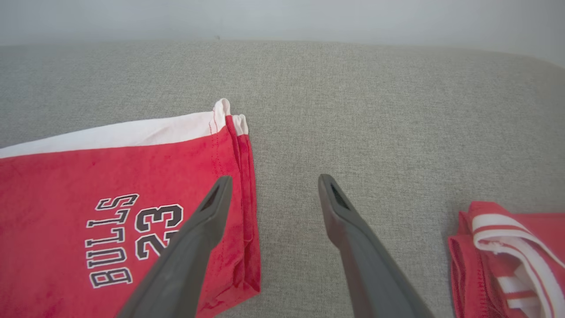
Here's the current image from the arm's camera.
depth to the spot at (468,173) (meters):
0.17
3D dist the spot at (42,173) to the spot at (258,200) (meters):
0.18
depth to the spot at (42,173) (meters):
0.17
the spot at (285,129)/the spot at (258,200) farther from lens:
spot at (285,129)
camera depth of the spot at (393,143) (meters):
0.18
true distance the spot at (393,143) to the spot at (85,68) (meters):
0.35
lens-to-spot at (165,111) distance (meters):
0.21
the spot at (85,68) distance from lens (meters):
0.25
